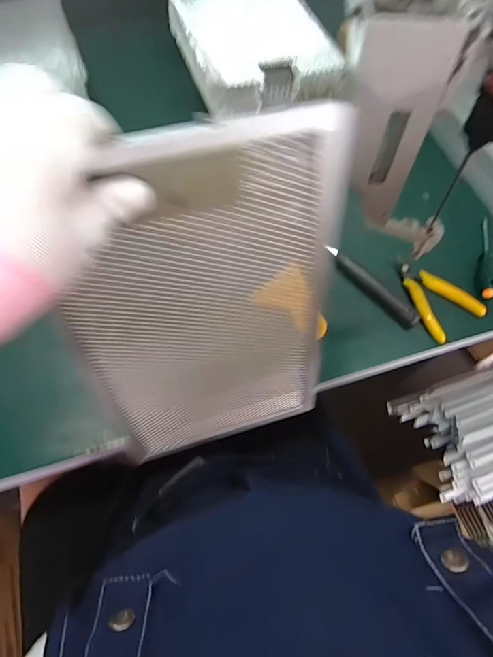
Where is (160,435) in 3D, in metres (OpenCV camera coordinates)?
(-0.094, 0.117, 0.445)

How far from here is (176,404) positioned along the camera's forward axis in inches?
17.12

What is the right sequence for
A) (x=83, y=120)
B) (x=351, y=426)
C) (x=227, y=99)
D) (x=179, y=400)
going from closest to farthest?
1. (x=83, y=120)
2. (x=179, y=400)
3. (x=227, y=99)
4. (x=351, y=426)

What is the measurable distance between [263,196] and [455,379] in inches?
19.03

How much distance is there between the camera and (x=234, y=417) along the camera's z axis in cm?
46.8

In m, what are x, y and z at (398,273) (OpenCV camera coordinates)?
(0.202, -0.074, 0.540)

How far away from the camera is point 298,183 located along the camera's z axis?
0.264 meters

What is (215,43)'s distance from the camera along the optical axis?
608 mm

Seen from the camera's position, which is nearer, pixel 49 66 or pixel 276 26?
pixel 49 66

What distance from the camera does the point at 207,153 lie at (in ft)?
0.762

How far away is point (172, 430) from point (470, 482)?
1.364 ft

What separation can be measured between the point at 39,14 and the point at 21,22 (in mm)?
30

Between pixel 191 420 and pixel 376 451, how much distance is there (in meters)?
0.567

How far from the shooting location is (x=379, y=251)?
54.7 cm

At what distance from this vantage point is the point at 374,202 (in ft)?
1.176

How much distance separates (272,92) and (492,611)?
0.693 m

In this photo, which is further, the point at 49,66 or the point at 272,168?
the point at 49,66

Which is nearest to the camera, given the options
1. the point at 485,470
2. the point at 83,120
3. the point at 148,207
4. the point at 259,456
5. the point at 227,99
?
the point at 83,120

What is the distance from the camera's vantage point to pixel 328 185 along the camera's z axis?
10.44 inches

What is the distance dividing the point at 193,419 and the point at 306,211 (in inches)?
10.63

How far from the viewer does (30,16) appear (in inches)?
24.44

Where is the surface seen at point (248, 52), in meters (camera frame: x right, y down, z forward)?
(0.004, -0.409, 0.602)

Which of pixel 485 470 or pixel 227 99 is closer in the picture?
pixel 485 470
